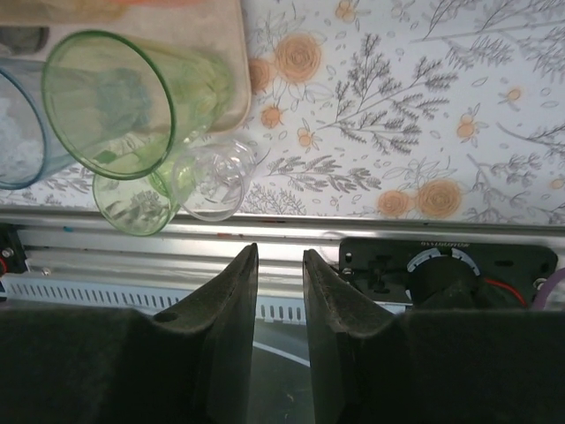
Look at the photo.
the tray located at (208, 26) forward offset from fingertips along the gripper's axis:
232 mm
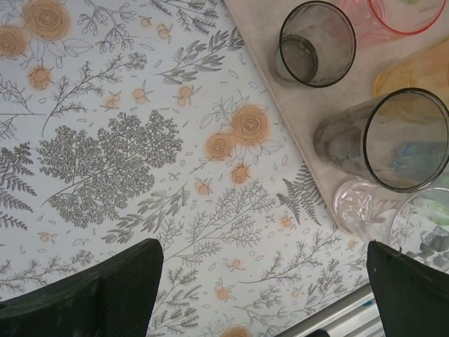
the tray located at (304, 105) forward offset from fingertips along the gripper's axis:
252 mm
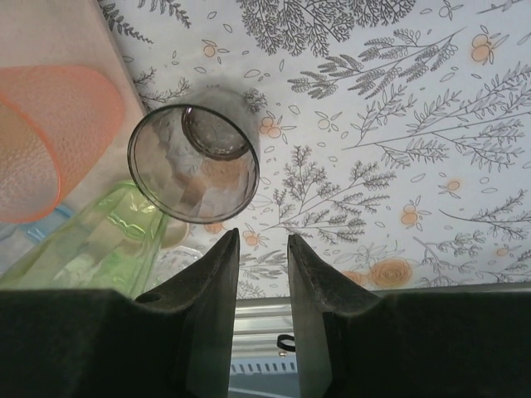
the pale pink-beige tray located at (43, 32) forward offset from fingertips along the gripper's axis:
142 mm
